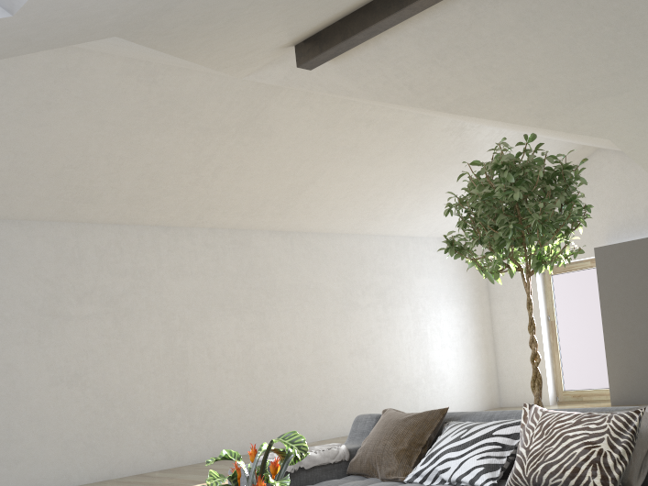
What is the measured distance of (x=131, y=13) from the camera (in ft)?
13.5

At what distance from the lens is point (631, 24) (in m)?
5.96

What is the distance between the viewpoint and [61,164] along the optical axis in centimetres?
816

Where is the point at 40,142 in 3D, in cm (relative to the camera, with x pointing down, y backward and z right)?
(-88, -780, -253)

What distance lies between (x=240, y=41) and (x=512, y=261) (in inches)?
110

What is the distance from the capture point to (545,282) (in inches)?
492

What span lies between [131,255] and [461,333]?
17.9 feet

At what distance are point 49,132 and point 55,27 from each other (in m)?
4.01

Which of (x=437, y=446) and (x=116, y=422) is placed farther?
(x=116, y=422)

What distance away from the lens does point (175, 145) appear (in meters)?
8.45

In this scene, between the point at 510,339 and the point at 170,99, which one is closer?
the point at 170,99

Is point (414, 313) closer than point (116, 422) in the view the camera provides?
No

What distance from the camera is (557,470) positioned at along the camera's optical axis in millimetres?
2811

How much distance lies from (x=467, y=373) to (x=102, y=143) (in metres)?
6.85

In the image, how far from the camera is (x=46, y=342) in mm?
8659

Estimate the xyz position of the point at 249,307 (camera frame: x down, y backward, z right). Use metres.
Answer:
(0.81, -10.25, -0.92)

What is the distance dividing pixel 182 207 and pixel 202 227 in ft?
1.93

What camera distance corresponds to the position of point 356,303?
1134cm

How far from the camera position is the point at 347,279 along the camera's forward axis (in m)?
11.3

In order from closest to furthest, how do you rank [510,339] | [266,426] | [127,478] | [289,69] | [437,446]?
1. [437,446]
2. [289,69]
3. [127,478]
4. [266,426]
5. [510,339]

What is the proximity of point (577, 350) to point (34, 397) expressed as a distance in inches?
301

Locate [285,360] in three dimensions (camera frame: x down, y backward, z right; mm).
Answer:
(1507, -10427, -494)

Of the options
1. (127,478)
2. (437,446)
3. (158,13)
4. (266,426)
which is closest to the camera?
(437,446)
